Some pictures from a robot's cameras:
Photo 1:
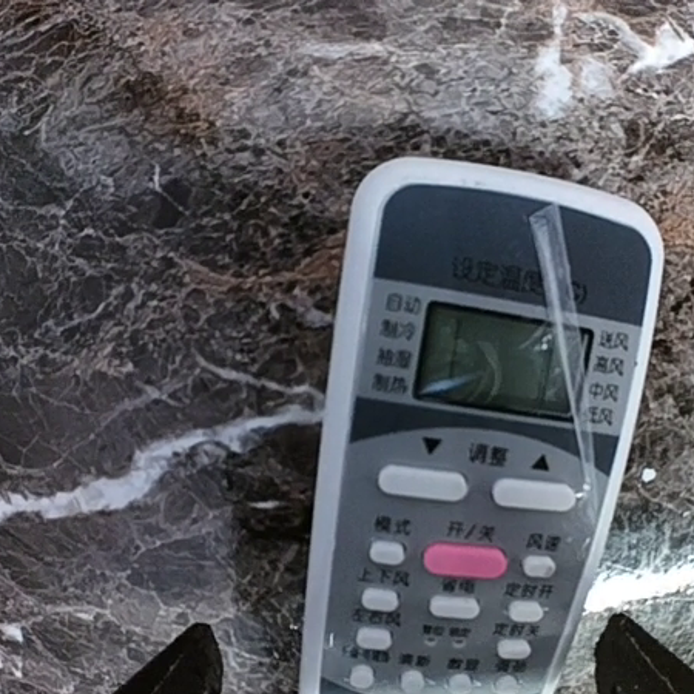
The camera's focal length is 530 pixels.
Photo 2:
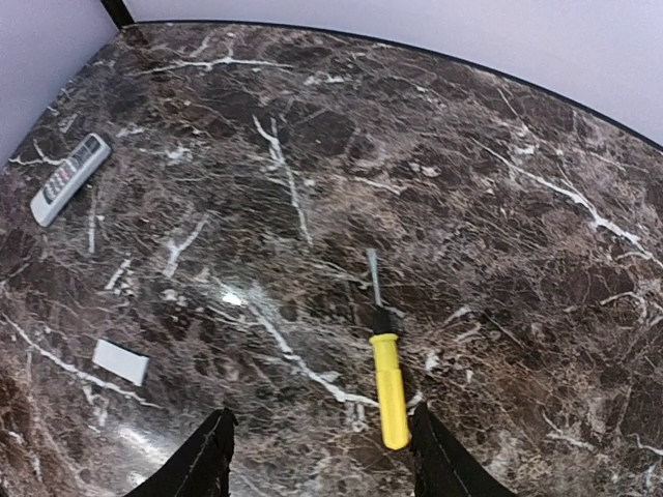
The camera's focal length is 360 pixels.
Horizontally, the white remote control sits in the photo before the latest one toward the right.
